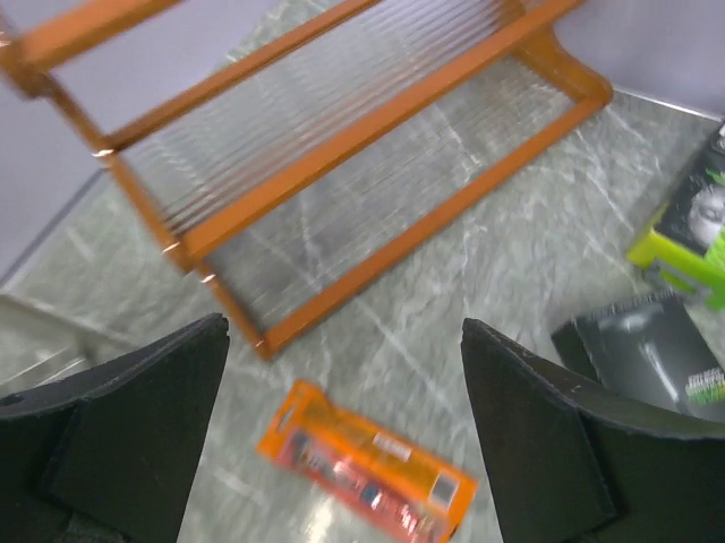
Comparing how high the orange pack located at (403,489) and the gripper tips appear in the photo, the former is lower.
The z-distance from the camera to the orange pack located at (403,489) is 14 in.
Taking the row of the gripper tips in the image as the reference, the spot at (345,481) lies below it.
